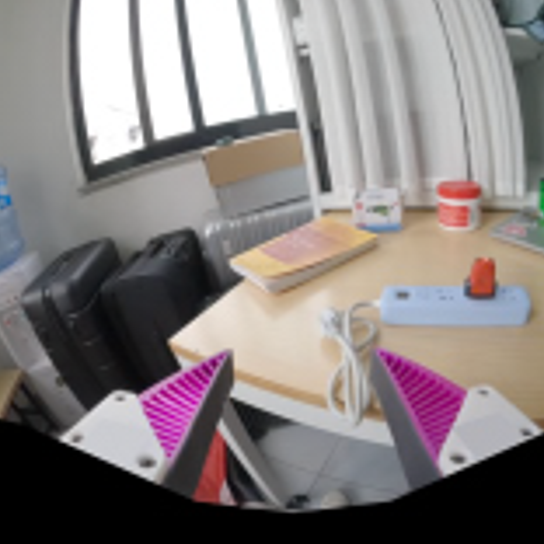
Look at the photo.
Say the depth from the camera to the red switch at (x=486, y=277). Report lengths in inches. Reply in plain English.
Looking through the camera, the red switch at (x=486, y=277) is about 10 inches away.

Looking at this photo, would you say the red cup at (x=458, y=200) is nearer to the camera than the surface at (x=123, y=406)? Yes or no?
No.

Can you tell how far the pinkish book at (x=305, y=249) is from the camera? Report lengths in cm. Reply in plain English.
The pinkish book at (x=305, y=249) has a depth from the camera of 55 centimeters.

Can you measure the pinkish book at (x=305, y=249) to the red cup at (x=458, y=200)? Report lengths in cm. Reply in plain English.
distance from the pinkish book at (x=305, y=249) to the red cup at (x=458, y=200) is roughly 31 centimeters

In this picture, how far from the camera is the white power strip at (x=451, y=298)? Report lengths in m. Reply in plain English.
Seen from the camera, the white power strip at (x=451, y=298) lies at a depth of 0.30 meters.

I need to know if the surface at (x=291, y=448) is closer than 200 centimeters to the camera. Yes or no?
Yes.

